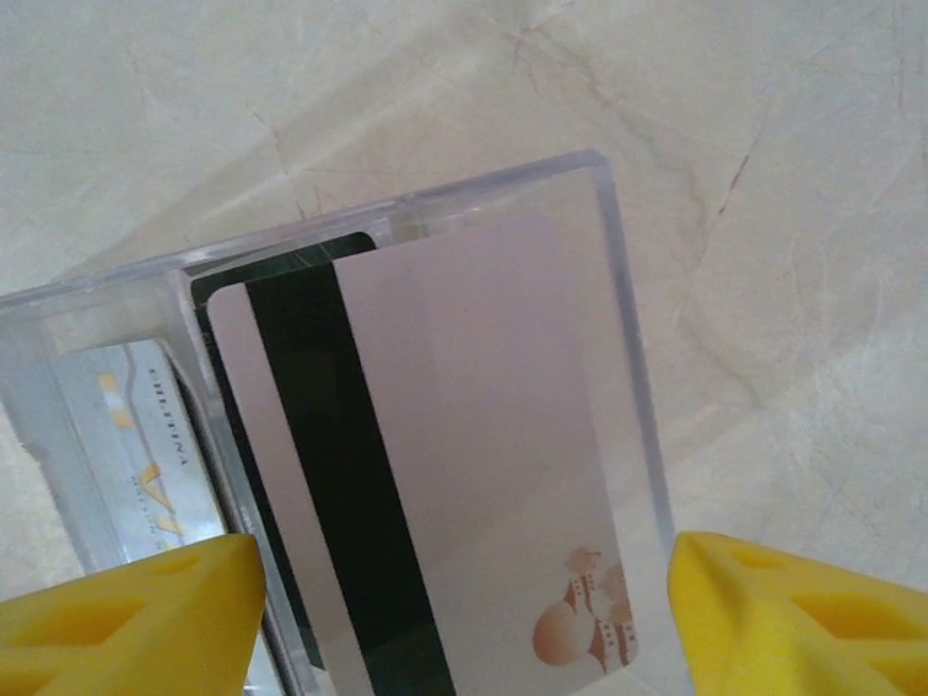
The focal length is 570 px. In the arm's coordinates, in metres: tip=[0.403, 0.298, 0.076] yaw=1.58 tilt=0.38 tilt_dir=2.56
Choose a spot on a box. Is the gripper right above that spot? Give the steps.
Box: pixel (503, 203)
Where the gripper would land: (415, 451)
Offset right in the picture ≈ 0.023 m
Offset up in the picture ≈ 0.064 m
Picture right, in the arm's axes = (cos(yaw), sin(yaw)) = (cos(1.58), sin(1.58)) = (-0.009, 1.000)
Picture up, in the arm's axes = (-sin(yaw), cos(yaw)) = (-1.000, -0.009)
Move = offset right * picture right + offset up * picture up = 0.023 * (-0.009, 1.000) + 0.064 * (-1.000, -0.009) = (-0.064, 0.022) m
Target = tip + move = (0.403, 0.298) + (-0.064, 0.022) = (0.339, 0.320) m
Length of the move = sqrt((-0.064)^2 + 0.022^2) = 0.068 m
Lined up (within 0.02 m)? 0.068 >= 0.02, so no
